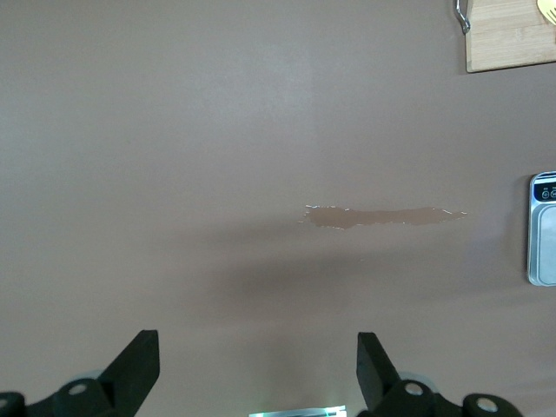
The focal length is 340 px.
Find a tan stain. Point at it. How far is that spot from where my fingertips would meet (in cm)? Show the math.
Where the fingertips would meet: at (259, 339), depth ≈ 16.4 cm
Tan stain: at (331, 216), depth ≈ 59.0 cm
Forward = object depth - fingertip depth = 59.0 - 16.4 = 42.6 cm
Right of the fingertips ≈ 9.9 cm
Down from the fingertips ≈ -5.4 cm
Distance = √(forward² + right² + down²) = √(42.6² + 9.9² + (-5.4)²) = 44.1 cm
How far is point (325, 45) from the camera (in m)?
0.534
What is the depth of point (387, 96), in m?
0.549
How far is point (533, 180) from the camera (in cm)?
55.8
